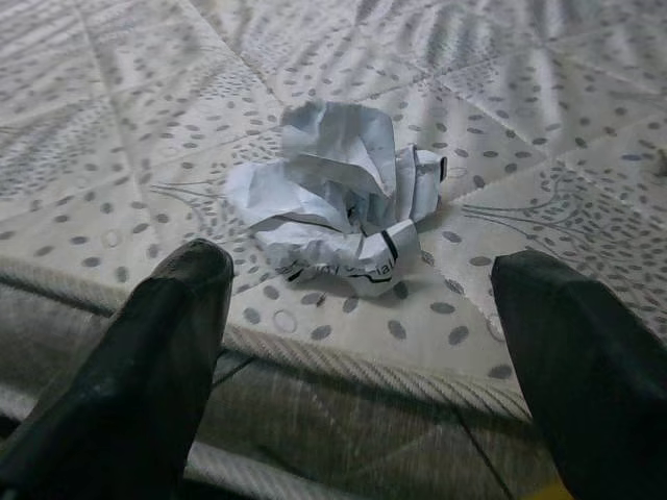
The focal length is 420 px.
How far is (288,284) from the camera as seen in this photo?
173mm

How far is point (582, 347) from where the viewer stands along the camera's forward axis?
2.64 inches

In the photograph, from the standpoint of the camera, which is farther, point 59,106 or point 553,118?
point 59,106

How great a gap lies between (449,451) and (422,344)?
36 mm

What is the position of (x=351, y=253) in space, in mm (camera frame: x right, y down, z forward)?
(7, 2, 155)

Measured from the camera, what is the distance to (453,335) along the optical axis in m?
0.15

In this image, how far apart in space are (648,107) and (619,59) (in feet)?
0.20

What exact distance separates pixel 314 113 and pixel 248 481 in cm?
15.1

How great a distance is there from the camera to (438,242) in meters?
0.18

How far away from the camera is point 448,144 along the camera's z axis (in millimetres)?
228

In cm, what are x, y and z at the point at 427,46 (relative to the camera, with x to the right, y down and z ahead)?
(6.9, -14.6, 30.7)

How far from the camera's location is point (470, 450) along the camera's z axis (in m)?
0.14

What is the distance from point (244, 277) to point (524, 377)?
0.12 metres

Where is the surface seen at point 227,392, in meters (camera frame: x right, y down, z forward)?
(-0.040, 0.054, 0.160)

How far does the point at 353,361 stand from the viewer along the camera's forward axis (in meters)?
0.15

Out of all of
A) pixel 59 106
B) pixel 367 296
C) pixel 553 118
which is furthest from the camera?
pixel 59 106

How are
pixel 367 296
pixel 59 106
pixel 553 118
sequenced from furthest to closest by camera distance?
pixel 59 106, pixel 553 118, pixel 367 296

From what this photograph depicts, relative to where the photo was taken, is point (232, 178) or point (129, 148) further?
point (129, 148)

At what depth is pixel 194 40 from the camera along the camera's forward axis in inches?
13.40

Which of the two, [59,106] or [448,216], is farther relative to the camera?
[59,106]

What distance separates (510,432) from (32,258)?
8.20 inches

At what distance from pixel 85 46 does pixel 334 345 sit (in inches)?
13.55

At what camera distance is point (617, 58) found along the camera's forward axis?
0.28 metres
